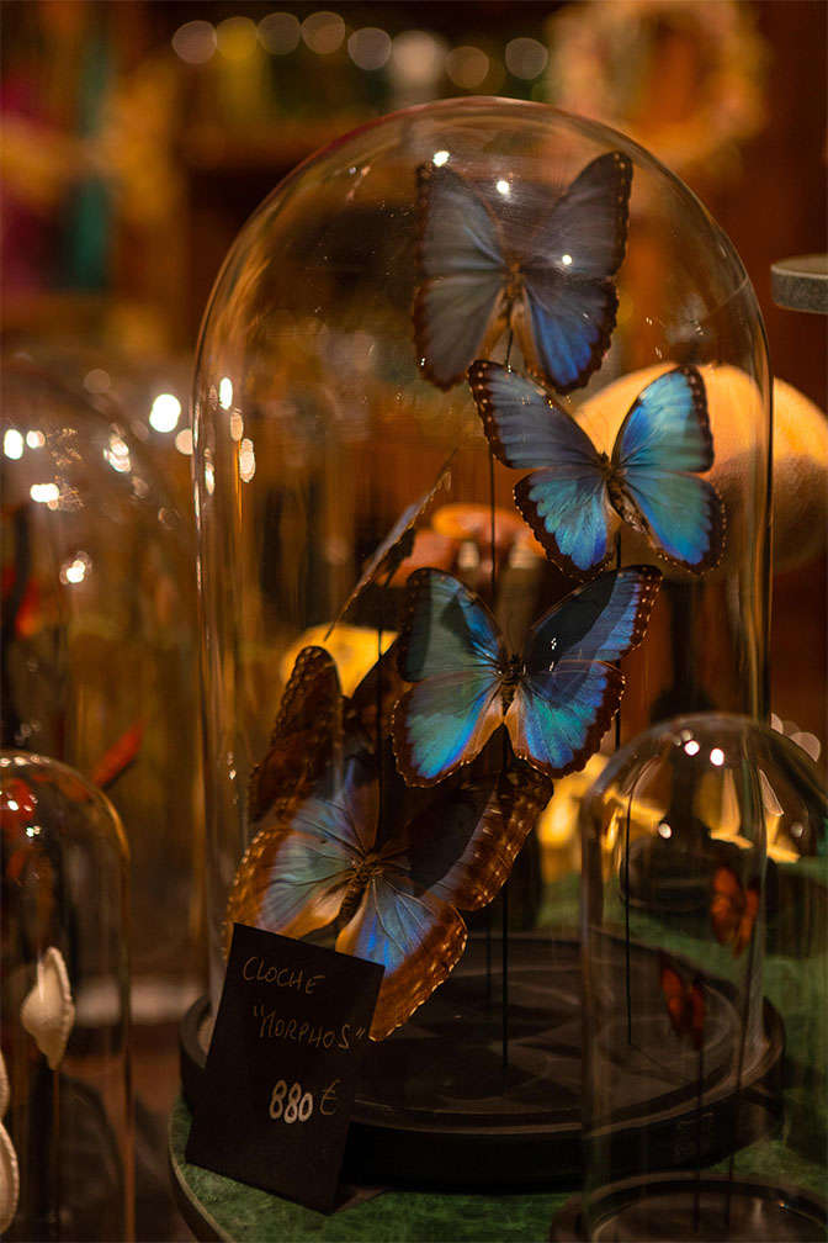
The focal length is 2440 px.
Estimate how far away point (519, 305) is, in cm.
98.4
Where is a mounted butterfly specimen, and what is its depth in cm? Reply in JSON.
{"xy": [388, 871], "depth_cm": 96.3}
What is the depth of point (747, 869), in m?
0.883
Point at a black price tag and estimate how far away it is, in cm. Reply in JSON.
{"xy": [284, 1066], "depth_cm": 96.3}
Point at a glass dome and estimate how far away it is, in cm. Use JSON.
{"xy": [440, 495], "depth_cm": 100.6}
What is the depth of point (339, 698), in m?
1.009
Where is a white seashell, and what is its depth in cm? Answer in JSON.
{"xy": [49, 1006], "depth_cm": 100.5}
